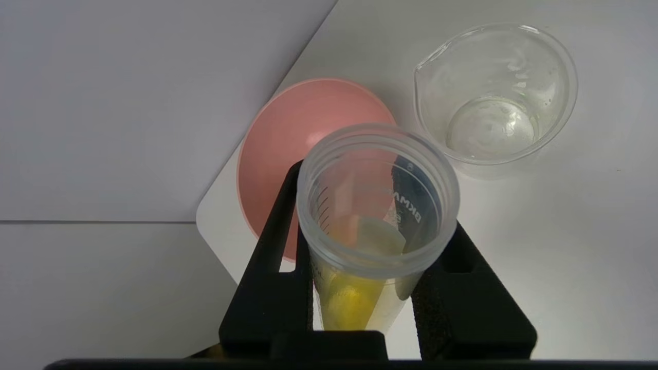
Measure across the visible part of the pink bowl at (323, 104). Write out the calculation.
Actual size ≈ 13.9 cm
Edges: (238, 189), (363, 86)
Size in the image = √((363 − 238)² + (189 − 86)²) = 162 px
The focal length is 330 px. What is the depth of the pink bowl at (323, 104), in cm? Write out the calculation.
Depth = focal length × actual size / size in the image = 330 × 13.9 / 162 = 28.3 cm
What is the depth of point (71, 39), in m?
0.216
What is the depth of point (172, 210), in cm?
38.9
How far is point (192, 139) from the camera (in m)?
0.341
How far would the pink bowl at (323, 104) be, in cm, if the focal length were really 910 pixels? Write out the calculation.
Depth = focal length × actual size / size in the image = 910 × 13.9 / 162 = 78.1 cm
